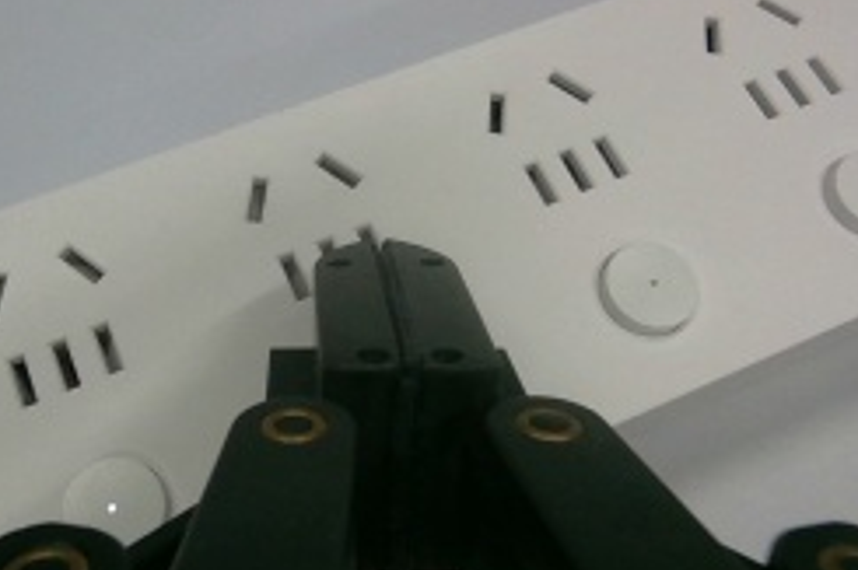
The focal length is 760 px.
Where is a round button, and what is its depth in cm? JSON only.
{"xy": [649, 281], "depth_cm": 11.6}
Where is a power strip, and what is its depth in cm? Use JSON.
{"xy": [709, 162], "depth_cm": 12.4}
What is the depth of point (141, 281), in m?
0.116
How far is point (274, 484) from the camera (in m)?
0.068
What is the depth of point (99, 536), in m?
0.067
